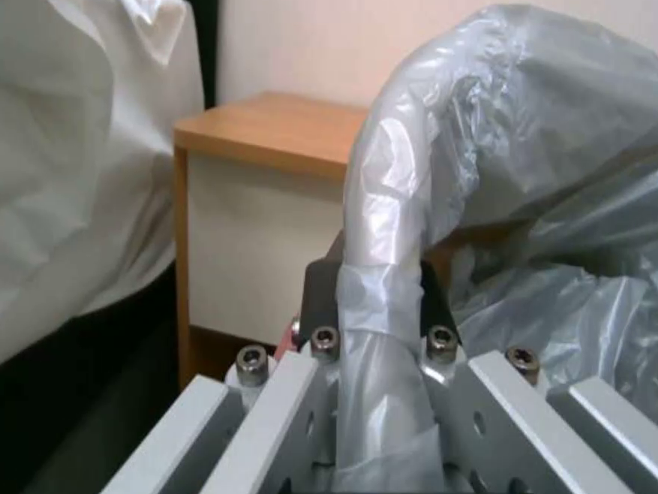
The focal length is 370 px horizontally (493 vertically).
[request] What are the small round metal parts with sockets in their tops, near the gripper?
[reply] Metal bolts
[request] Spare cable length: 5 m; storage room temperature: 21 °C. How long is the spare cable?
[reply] 5 m
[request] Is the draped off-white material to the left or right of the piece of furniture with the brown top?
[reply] Left
[request] The table at (253, 223) to the spot at (539, 162), how far? Use a full sentence.
[reply] The real-world distance between the table at (253, 223) and the spot at (539, 162) is approximately 0.245 m.
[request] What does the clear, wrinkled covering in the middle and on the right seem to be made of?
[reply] It seems to be made of thin plastic.
[request] Guess how far the table at (253, 223) is from the lens. Use a full sentence.
[reply] The depth of the table at (253, 223) is 0.332 m.
[request] For the spot at (539, 162) and the spot at pixel (391, 303), which is farther from the camera? Use a full sentence.
[reply] Of the spot at (539, 162) and the spot at pixel (391, 303), the one farther from the camera is the spot at (539, 162).
